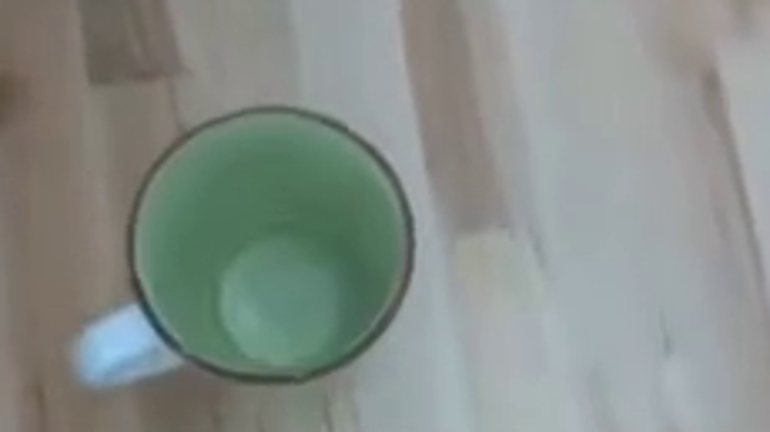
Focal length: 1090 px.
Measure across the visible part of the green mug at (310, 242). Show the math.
Actual span ≈ 8.7 cm
Opposite edges: (131, 249), (412, 239)
Apparent span = √((412 - 131)² + (249 - 239)²) = 281 px
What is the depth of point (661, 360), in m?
0.444
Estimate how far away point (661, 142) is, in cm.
45.7
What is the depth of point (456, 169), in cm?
45.1
